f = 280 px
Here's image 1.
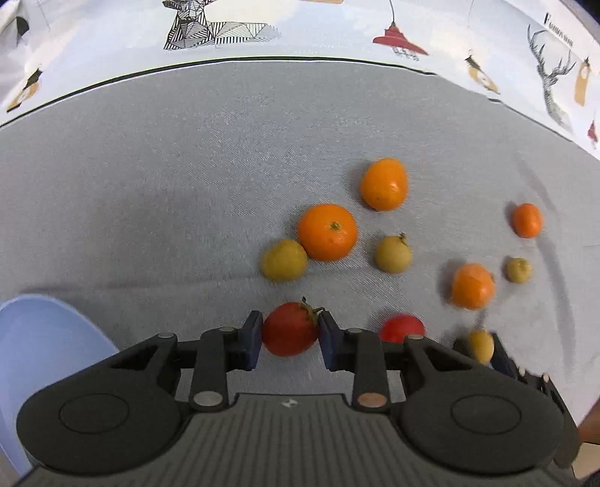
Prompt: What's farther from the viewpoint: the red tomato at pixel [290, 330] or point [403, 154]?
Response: Of the two, the red tomato at pixel [290, 330] and point [403, 154], the farther is point [403, 154].

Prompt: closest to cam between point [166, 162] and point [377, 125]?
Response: Comparing point [166, 162] with point [377, 125], the nearer to the camera is point [166, 162].

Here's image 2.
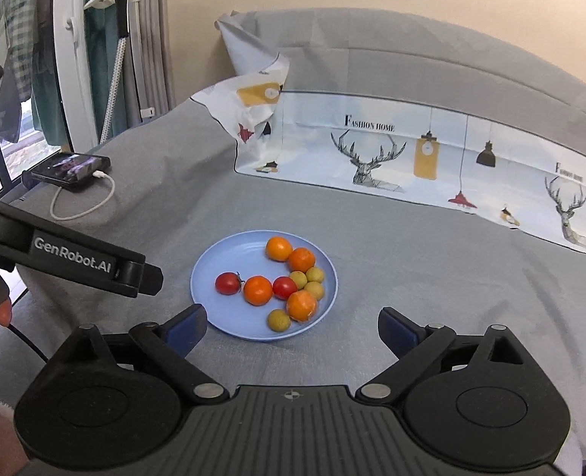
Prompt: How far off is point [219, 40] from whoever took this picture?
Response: From where the picture was taken, point [219, 40] is about 31.3 inches away.

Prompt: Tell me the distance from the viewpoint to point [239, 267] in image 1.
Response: The camera depth at point [239, 267] in image 1 is 7.0 inches.

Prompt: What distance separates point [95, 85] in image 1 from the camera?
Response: The distance from the camera to point [95, 85] in image 1 comes out to 7.6 inches.

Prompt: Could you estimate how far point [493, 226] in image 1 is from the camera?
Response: The z-distance from the camera to point [493, 226] in image 1 is 8.4 inches.

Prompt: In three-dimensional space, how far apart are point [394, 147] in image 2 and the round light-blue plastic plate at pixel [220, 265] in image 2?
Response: The distance of point [394, 147] in image 2 from the round light-blue plastic plate at pixel [220, 265] in image 2 is about 20.1 inches.

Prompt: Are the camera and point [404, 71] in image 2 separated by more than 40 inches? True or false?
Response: False

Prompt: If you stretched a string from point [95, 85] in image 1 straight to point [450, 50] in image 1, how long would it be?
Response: The segment joining point [95, 85] in image 1 and point [450, 50] in image 1 has a length of 17.3 inches.

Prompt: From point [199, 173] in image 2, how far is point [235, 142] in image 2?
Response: The distance separating point [199, 173] in image 2 and point [235, 142] in image 2 is roughly 5.3 inches.

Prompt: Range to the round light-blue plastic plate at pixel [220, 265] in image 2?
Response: The distance from the camera to the round light-blue plastic plate at pixel [220, 265] in image 2 comes out to 15.8 inches.

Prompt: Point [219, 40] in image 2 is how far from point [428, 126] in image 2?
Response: The actual distance between point [428, 126] in image 2 and point [219, 40] in image 2 is close to 29.4 inches.

